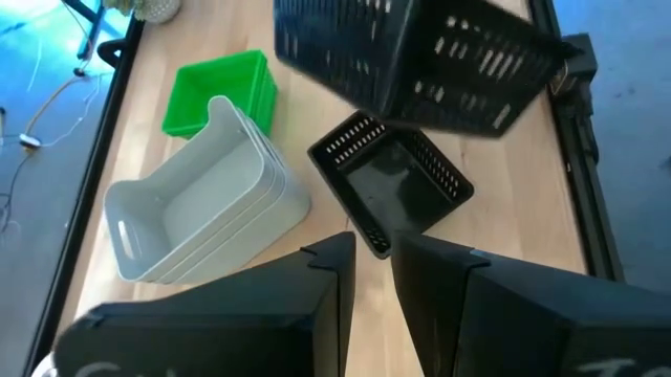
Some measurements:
The distance from the camera to the spot at pixel [92, 271] is 54 centimeters.
The camera is separated from the spot at pixel [238, 45] by 67 centimeters.
The distance from the spot at pixel [92, 271] to the spot at pixel [238, 45] is 48 centimeters.
The estimated distance from the spot at pixel [220, 61] to the spot at pixel [486, 208] is 45 centimeters.
Between the spot at pixel [220, 61] and the spot at pixel [240, 350], the lens is nearest to the spot at pixel [240, 350].
The depth of the spot at pixel [317, 184] is 48 centimeters.
Looking at the spot at pixel [182, 340] and the spot at pixel [486, 208], what sits nearer the lens is the spot at pixel [182, 340].
